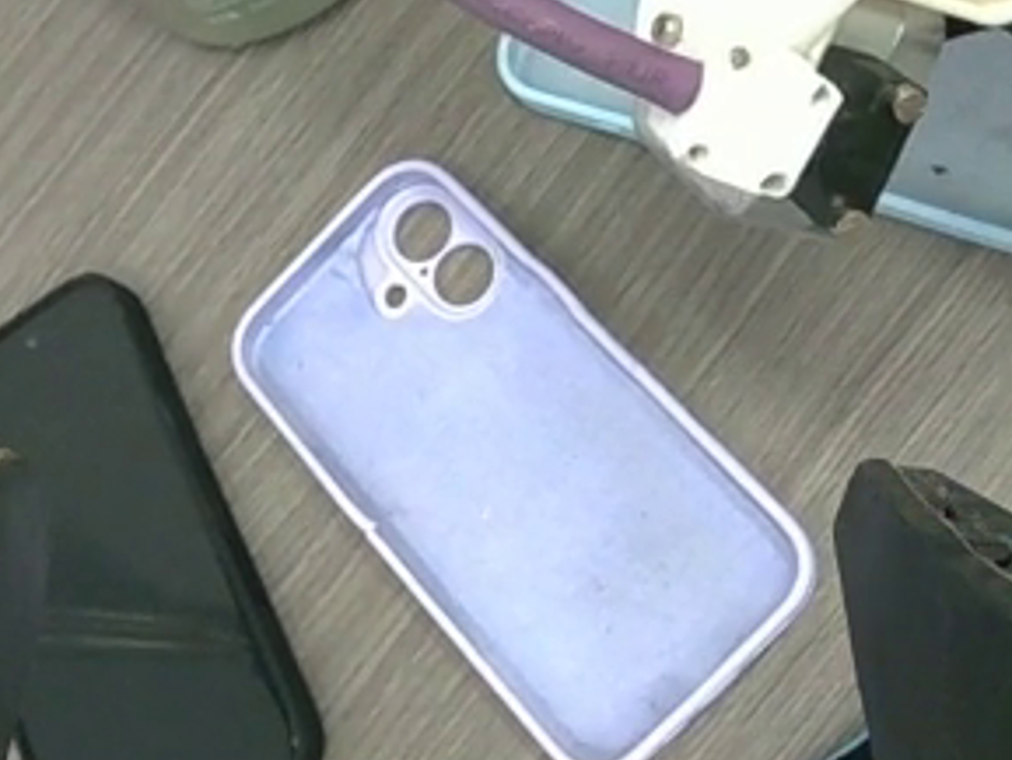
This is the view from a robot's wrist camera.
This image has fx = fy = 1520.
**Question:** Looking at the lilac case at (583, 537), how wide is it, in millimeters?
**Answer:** I'd put it at 77 millimeters.

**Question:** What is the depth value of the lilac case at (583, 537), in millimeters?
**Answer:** It's 354 millimeters away.

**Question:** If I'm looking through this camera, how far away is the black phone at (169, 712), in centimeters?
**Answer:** Close to 37.1 centimeters.

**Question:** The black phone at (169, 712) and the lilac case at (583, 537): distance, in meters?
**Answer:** About 0.111 meters.

